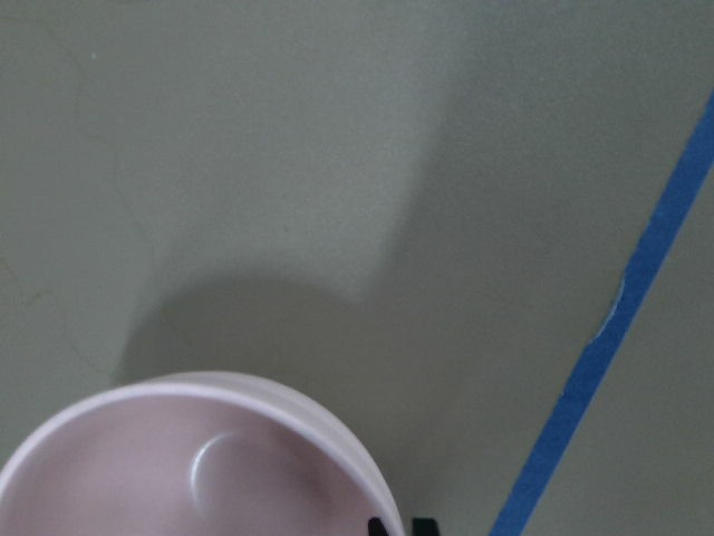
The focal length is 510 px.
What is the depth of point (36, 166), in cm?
18.4
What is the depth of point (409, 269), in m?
0.174
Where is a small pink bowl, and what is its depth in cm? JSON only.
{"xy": [192, 452], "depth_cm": 18.2}
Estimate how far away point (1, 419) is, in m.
0.197
